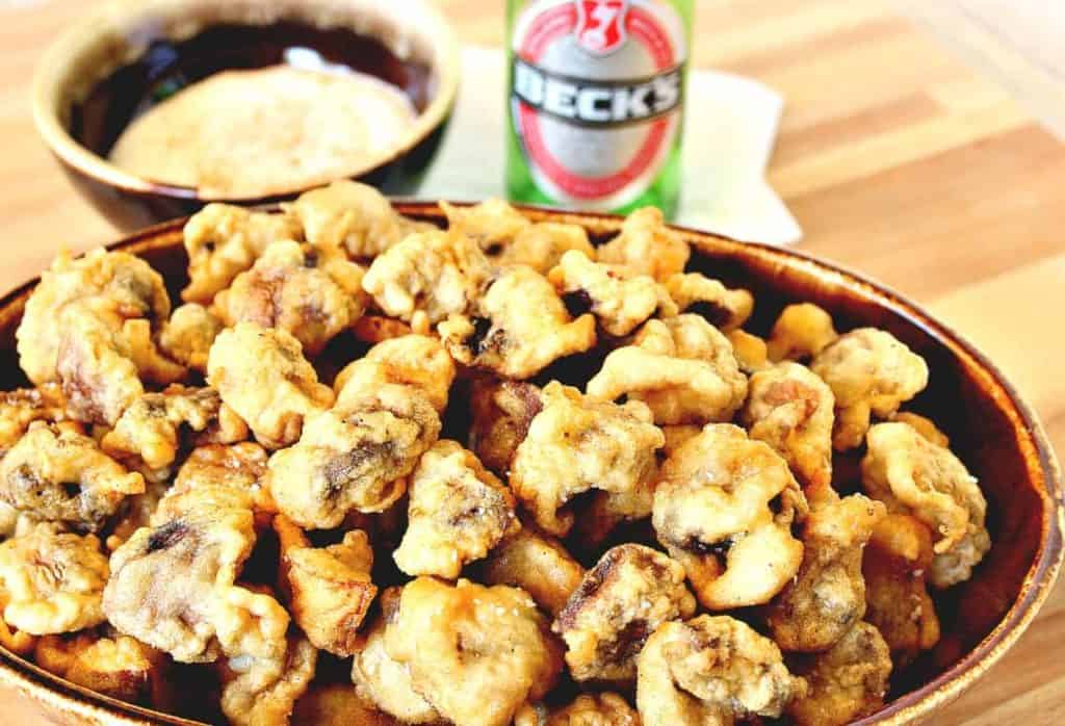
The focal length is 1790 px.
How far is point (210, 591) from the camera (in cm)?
42.2
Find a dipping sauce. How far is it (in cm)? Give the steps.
Position in the image: (266, 131)
Edge pixels: (111, 152), (415, 111)
Apparent size = sqrt((415 - 111)**2 + (152 - 111)**2) = 307 px
True size ~ 10.6 cm
Distance from the camera = focal length * true size / apparent size = 1790 * 10.6 / 307 = 61.8 cm
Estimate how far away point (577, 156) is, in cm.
59.4
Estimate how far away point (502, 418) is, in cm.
45.6
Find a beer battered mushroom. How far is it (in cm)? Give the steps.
Position in the image: (728, 517)
Edge pixels: (707, 425), (752, 602)
Apparent size = sqrt((752 - 707)**2 + (602 - 425)**2) = 183 px
True size ~ 4.4 cm
Distance from the camera = focal length * true size / apparent size = 1790 * 4.4 / 183 = 43.0 cm
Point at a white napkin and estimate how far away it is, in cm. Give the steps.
Position in the image: (706, 149)
Edge pixels: (447, 130), (763, 165)
Apparent size = sqrt((763 - 447)**2 + (165 - 130)**2) = 318 px
True size ~ 11.6 cm
Distance from the camera = focal length * true size / apparent size = 1790 * 11.6 / 318 = 65.3 cm
